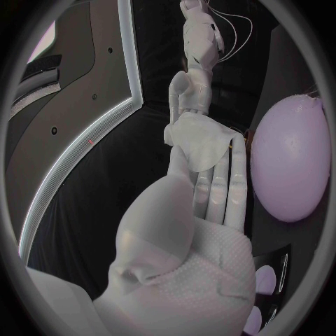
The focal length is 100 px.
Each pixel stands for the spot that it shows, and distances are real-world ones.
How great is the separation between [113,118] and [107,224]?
1278 mm

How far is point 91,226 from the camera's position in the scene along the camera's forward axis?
0.528 metres

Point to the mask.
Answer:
(199, 143)

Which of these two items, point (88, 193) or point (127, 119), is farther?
point (127, 119)

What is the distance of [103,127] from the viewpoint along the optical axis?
1180 millimetres

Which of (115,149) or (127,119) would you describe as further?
(127,119)

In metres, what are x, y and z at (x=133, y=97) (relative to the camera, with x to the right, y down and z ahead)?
(-0.636, -1.011, 1.443)

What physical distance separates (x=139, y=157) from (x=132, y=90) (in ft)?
3.777

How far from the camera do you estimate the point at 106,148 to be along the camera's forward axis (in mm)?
1038

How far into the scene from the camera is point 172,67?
0.976 meters

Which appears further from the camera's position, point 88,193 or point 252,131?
point 88,193

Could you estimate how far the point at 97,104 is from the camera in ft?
3.177

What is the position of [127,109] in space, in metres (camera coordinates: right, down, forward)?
(-0.732, -0.823, 1.438)

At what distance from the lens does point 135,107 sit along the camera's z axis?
1574 millimetres

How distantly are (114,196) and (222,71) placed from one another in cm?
145.0

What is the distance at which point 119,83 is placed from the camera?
3.612 ft

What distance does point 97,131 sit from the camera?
1.094 meters

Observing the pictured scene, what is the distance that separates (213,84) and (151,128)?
0.891 m
